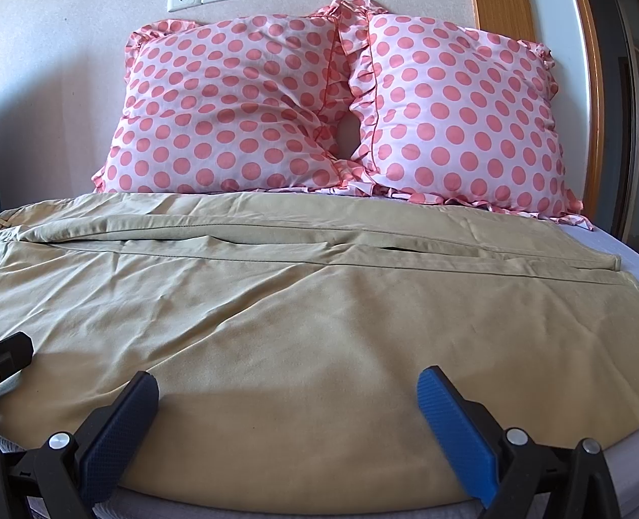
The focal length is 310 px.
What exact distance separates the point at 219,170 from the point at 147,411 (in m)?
0.414

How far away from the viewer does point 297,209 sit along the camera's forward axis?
335 mm

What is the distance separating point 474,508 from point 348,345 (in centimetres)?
9.1

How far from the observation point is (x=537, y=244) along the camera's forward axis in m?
0.271

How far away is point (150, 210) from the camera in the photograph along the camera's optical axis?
1.145ft

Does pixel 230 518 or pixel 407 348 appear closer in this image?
pixel 230 518

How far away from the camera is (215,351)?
0.129 metres

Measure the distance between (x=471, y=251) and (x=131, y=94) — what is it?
635 millimetres

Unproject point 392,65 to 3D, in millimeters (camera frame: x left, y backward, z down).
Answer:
(-131, -444, -329)

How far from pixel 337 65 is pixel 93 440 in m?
0.639

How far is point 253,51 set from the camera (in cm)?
46.2

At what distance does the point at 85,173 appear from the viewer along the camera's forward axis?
636 mm

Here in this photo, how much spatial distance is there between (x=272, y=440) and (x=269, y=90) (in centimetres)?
54.2

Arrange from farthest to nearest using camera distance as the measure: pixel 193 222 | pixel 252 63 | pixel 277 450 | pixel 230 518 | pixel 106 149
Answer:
pixel 106 149, pixel 252 63, pixel 193 222, pixel 277 450, pixel 230 518

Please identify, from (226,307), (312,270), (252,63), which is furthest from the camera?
(252,63)

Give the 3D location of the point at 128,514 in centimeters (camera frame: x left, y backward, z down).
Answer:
(5.7, -5.7, 7.8)

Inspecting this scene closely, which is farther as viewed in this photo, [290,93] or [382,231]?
[290,93]

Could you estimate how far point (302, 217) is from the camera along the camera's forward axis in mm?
315

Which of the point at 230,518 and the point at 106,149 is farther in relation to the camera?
the point at 106,149

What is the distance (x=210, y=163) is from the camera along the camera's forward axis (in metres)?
0.442

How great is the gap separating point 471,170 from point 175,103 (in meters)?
0.498

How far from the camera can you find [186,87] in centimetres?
45.9

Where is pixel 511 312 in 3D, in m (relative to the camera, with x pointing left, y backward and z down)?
(-0.120, -0.165, 0.030)
